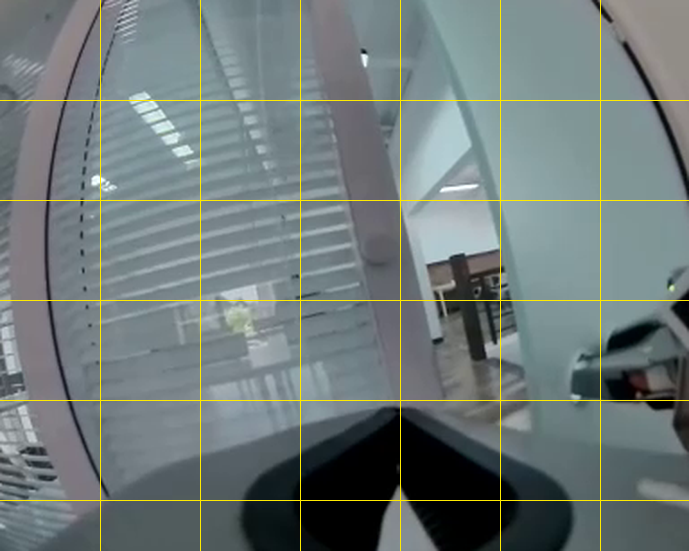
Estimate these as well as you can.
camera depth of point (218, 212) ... 10.1 inches.
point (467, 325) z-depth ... 96.7 inches.
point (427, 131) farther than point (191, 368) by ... 88.7 inches.
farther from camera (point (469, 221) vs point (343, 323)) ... Point (469, 221).
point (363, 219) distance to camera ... 10.4 inches.
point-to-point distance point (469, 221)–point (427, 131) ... 54.4 inches.
